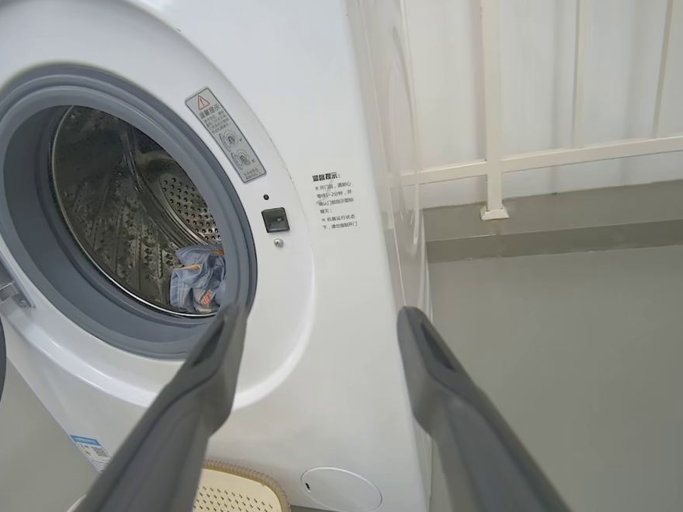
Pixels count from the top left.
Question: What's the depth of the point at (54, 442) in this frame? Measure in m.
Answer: Close to 0.739 m.

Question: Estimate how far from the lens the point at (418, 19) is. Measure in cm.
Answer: The camera is 97.8 cm from the point at (418, 19).

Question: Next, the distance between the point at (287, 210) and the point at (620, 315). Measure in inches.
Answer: Close to 30.4 in.

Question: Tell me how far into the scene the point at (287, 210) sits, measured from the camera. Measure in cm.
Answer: Maybe 32.8 cm.

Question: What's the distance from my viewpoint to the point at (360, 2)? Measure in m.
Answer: It's 0.257 m away.

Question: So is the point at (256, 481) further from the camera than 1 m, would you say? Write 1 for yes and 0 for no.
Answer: 0

